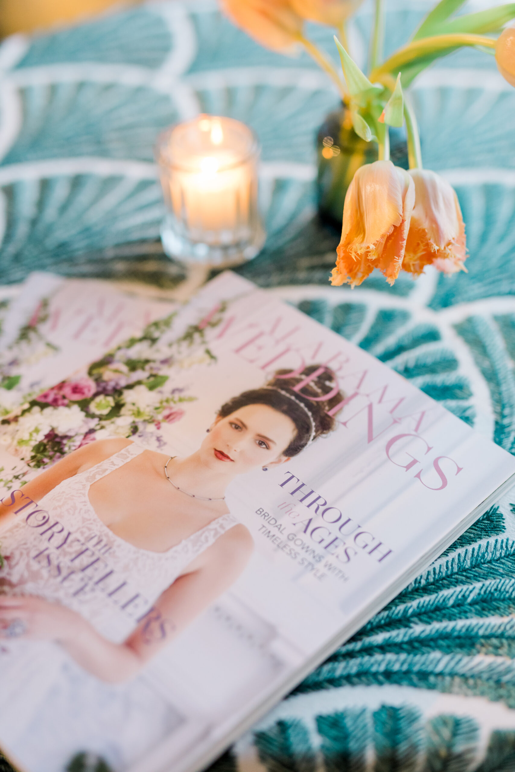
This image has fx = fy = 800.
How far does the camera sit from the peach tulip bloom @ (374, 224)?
32.5 cm
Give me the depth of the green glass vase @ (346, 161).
42.5 cm
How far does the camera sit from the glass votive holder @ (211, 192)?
43.2 cm
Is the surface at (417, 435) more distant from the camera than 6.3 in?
Yes
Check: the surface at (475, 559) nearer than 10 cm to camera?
No
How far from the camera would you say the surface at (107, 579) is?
31.7 cm
